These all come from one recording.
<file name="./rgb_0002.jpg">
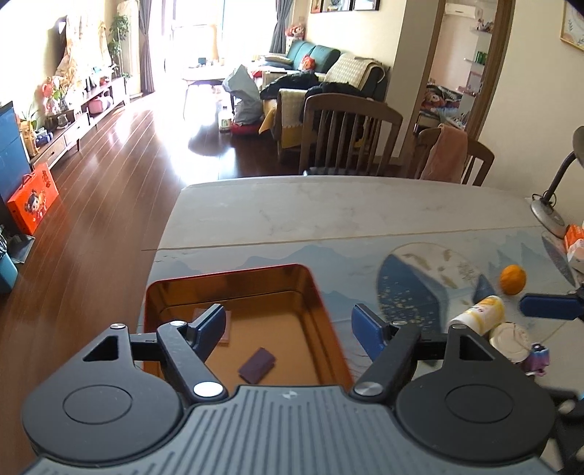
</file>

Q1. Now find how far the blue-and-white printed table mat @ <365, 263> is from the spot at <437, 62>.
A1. 5.239 m

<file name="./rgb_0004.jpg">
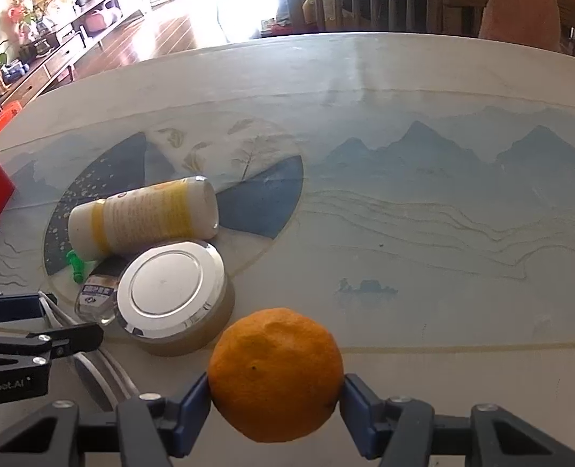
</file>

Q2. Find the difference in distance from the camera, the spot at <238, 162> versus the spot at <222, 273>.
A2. 0.109 m

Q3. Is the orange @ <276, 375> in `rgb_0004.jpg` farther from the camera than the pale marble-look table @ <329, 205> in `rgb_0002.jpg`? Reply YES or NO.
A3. NO

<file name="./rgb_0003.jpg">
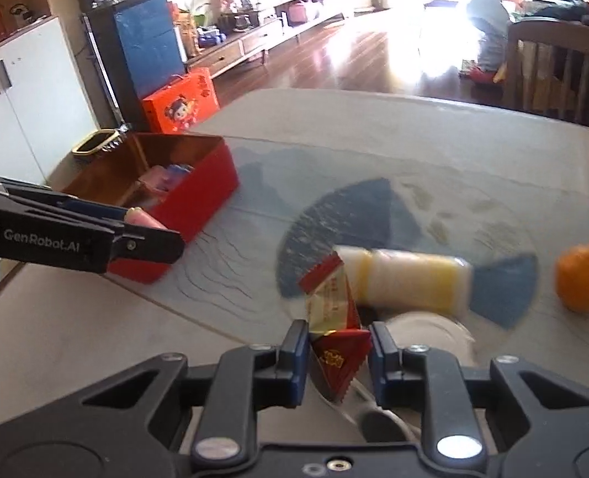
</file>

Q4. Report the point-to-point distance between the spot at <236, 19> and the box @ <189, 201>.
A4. 2.973 m

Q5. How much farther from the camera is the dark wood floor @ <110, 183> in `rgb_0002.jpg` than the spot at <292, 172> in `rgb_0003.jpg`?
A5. 1.263 m

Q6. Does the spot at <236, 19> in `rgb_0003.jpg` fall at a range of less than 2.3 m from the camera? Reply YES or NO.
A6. NO

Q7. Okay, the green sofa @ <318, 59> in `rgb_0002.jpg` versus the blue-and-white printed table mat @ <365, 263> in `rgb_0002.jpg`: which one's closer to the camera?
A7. the blue-and-white printed table mat

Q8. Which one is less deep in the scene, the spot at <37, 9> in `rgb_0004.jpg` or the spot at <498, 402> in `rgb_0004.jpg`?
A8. the spot at <498, 402> in `rgb_0004.jpg`

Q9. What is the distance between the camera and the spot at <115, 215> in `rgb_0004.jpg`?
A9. 0.259 m

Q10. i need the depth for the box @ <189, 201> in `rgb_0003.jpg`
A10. 0.421 m

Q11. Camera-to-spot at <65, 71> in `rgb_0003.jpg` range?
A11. 1.722 m

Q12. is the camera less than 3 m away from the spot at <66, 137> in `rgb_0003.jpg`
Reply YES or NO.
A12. YES

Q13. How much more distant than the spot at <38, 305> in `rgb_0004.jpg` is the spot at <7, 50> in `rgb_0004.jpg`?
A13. 2.003 m

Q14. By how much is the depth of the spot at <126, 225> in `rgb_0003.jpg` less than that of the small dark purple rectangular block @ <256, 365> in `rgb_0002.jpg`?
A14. 0.065 m

